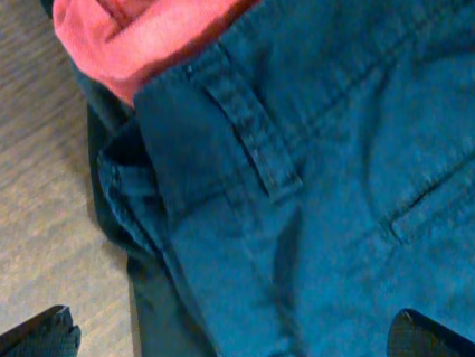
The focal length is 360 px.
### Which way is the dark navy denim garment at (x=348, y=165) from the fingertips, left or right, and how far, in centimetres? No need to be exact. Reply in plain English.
The left/right displacement of the dark navy denim garment at (x=348, y=165) relative to the tool tip is 4 cm to the right.

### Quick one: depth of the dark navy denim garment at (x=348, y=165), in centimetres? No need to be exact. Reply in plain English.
The range from the camera to the dark navy denim garment at (x=348, y=165) is 13 cm.

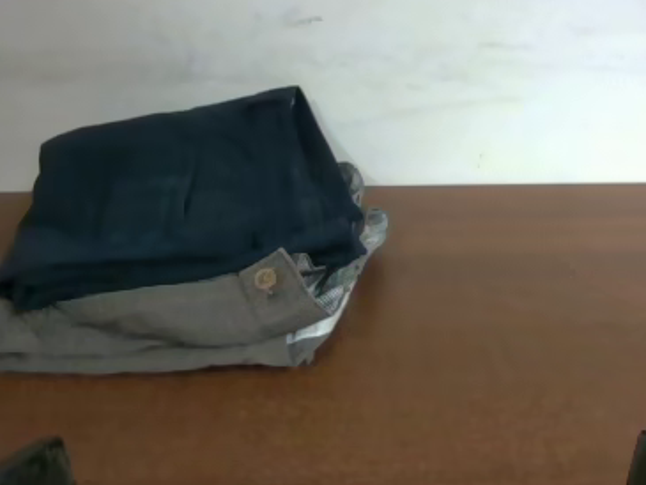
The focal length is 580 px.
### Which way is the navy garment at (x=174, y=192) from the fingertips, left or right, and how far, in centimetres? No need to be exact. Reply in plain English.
The left/right displacement of the navy garment at (x=174, y=192) relative to the tool tip is 14 cm to the left.

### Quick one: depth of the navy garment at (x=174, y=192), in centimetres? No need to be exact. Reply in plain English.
The range from the camera to the navy garment at (x=174, y=192) is 44 cm.

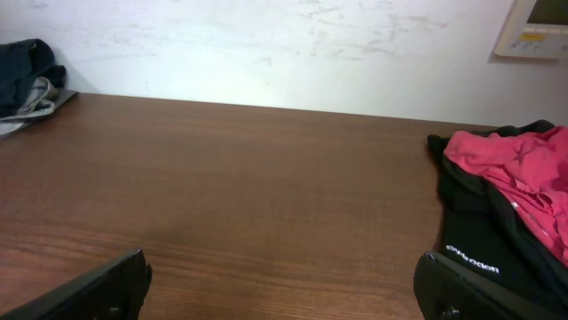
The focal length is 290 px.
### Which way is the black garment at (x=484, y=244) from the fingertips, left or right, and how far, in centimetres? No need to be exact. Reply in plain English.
The left/right displacement of the black garment at (x=484, y=244) relative to the tool tip is 22 cm to the right.

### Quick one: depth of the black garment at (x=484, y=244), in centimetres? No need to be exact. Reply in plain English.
The range from the camera to the black garment at (x=484, y=244) is 32 cm.

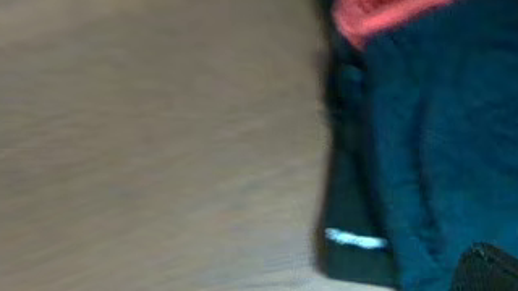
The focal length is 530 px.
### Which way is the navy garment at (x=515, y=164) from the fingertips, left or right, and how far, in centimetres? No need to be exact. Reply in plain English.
The left/right displacement of the navy garment at (x=515, y=164) relative to the tool tip is 25 cm to the right.

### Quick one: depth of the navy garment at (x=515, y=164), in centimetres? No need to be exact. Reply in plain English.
The range from the camera to the navy garment at (x=515, y=164) is 42 cm.

